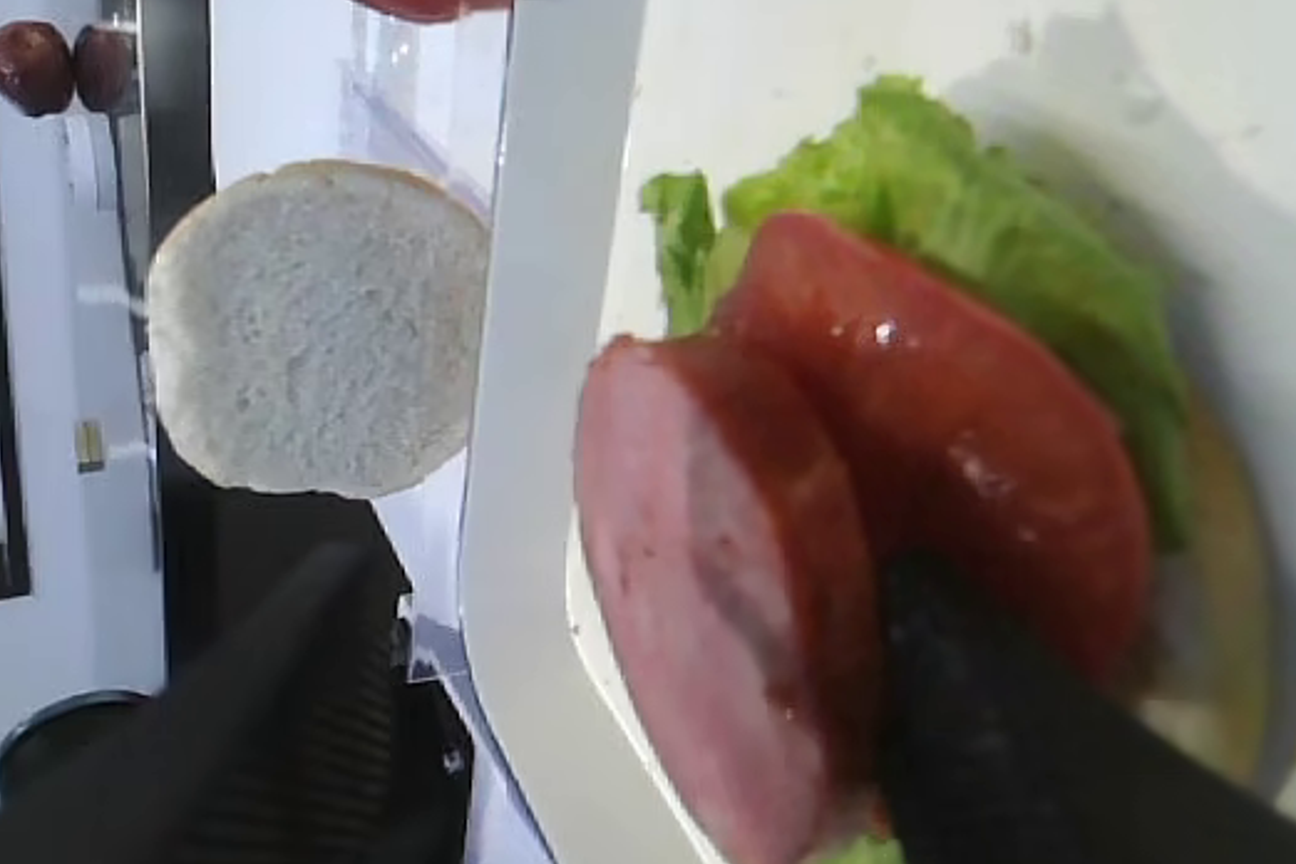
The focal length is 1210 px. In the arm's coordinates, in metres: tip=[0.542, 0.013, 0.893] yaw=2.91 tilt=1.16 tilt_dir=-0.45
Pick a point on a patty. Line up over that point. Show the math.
Patty: at (726, 604)
Where the gripper would land: (718, 623)
Error right in the picture ≈ 0.002 m
Error up in the picture ≈ 0.003 m
Picture right, in the arm's axes = (cos(yaw), sin(yaw)) = (cos(2.91), sin(2.91)) = (-0.973, 0.230)
Picture up, in the arm's axes = (-sin(yaw), cos(yaw)) = (-0.230, -0.973)
Move = error right × picture right + error up × picture up = 0.002 × (-0.973, 0.230) + 0.003 × (-0.230, -0.973) = (-0.003, -0.002) m
Target = tip + move = (0.542, 0.013) + (-0.003, -0.002) = (0.539, 0.011) m
Length of the move = √((-0.003)² + (-0.002)²) = 0.004 m
Lined up already (within 0.02 m)? 0.004 < 0.02, so yes
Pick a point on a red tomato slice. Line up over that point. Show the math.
Red tomato slice: at (964, 418)
Where the gripper would land: (718, 623)
Error right in the picture ≈ 0.009 m
Error up in the picture ≈ 0.021 m
Picture right, in the arm's axes = (cos(yaw), sin(yaw)) = (cos(2.91), sin(2.91)) = (-0.973, 0.230)
Picture up, in the arm's axes = (-sin(yaw), cos(yaw)) = (-0.230, -0.973)
Move = error right × picture right + error up × picture up = 0.009 × (-0.973, 0.230) + 0.021 × (-0.230, -0.973) = (-0.014, -0.018) m
Target = tip + move = (0.542, 0.013) + (-0.014, -0.018) = (0.528, -0.005) m
Length of the move = √((-0.014)² + (-0.018)²) = 0.023 m
Lined up already (within 0.02 m)? 0.023 ≥ 0.02, so no
